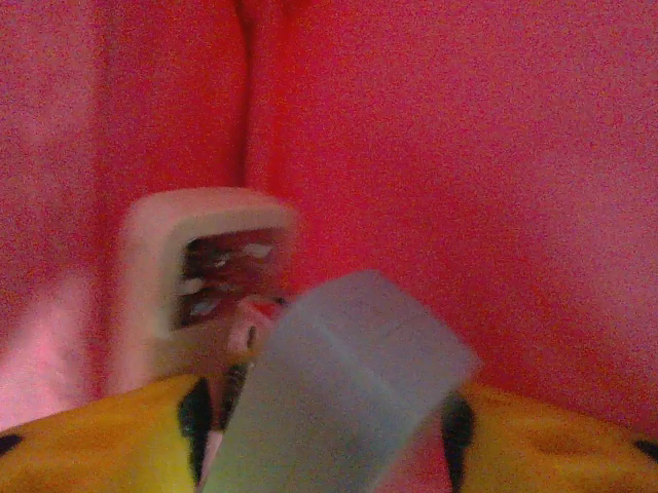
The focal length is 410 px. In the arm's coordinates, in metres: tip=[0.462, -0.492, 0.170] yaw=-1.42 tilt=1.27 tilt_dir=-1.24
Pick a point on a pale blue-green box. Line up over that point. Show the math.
Pale blue-green box: at (350, 375)
Spot straight below the gripper: (200, 371)
Error right in the picture: about -0.016 m (measured parallel to the ground, though from here the point appears right of the landing spot)
Error up in the picture: about 0.019 m
Picture right, in the arm's axes = (cos(yaw), sin(yaw)) = (cos(-1.42), sin(-1.42)) = (0.150, -0.989)
Picture up, in the arm's axes = (-sin(yaw), cos(yaw)) = (0.989, 0.150)
Move = error right * picture right + error up * picture up = -0.016 * (0.150, -0.989) + 0.019 * (0.989, 0.150) = (0.016, 0.019) m
Goal = tip + move = (0.462, -0.492) + (0.016, 0.019) = (0.478, -0.473) m
Distance to move = sqrt(0.016^2 + 0.019^2) = 0.025 m
Already lined up (within 0.02 m)? 0.025 >= 0.02, so no
